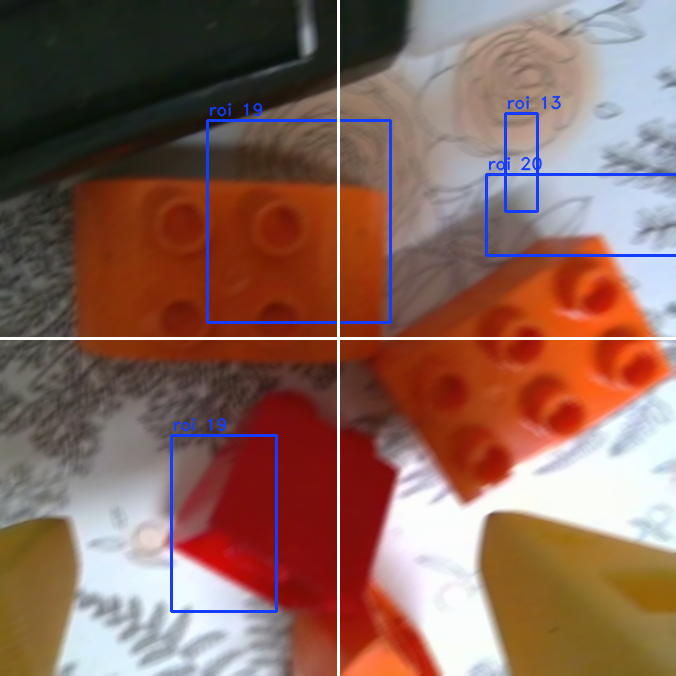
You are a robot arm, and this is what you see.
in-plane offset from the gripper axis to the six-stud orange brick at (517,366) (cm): 4.4 to the right, 2.3 up
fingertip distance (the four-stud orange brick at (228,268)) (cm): 4.7
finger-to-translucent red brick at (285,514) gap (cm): 0.7
